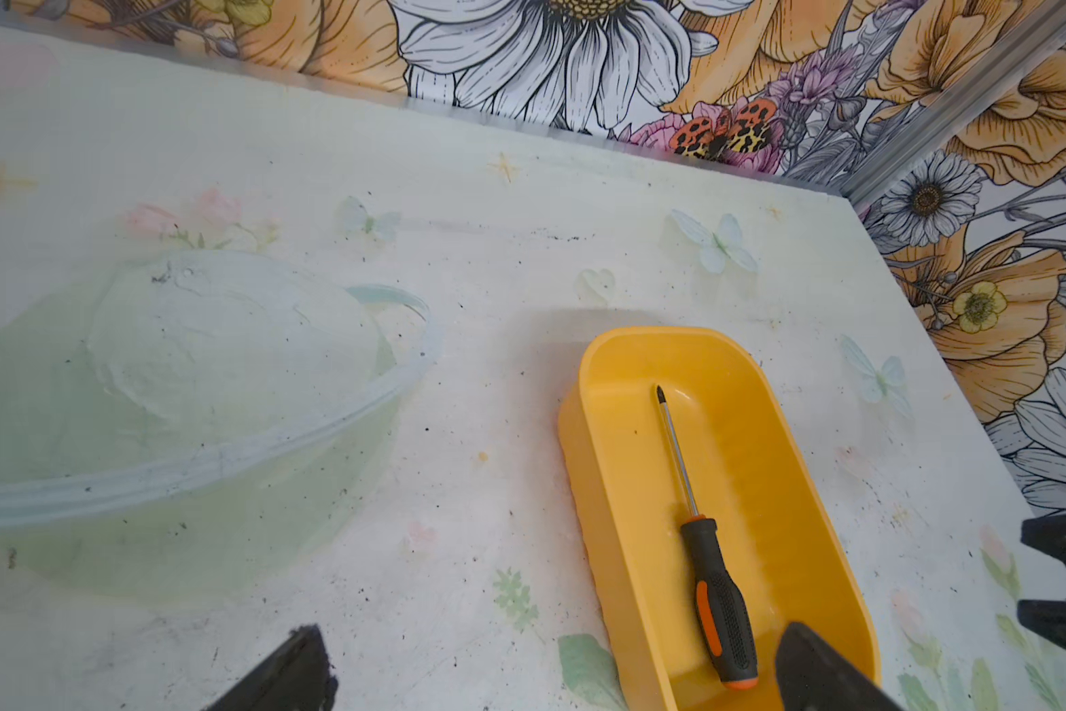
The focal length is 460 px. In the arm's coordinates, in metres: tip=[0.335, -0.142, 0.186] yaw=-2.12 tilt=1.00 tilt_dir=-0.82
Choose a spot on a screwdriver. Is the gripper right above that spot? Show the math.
Screwdriver: at (718, 599)
Spot straight below the gripper: (432, 652)
Error right in the image ≈ 0.180 m
Error up in the image ≈ 0.028 m
Image right, in the arm's axes = (cos(yaw), sin(yaw)) = (cos(-2.12), sin(-2.12)) = (-0.522, -0.853)
Image up, in the arm's axes = (-sin(yaw), cos(yaw)) = (0.853, -0.522)
Move = error right · image right + error up · image up = 0.180 · (-0.522, -0.853) + 0.028 · (0.853, -0.522) = (-0.070, -0.168) m
New position = tip + move = (0.335, -0.142) + (-0.070, -0.168) = (0.265, -0.310) m
Distance to move = √((-0.070)² + (-0.168)²) = 0.182 m
Lined up (within 0.02 m)? 0.182 ≥ 0.02, so no
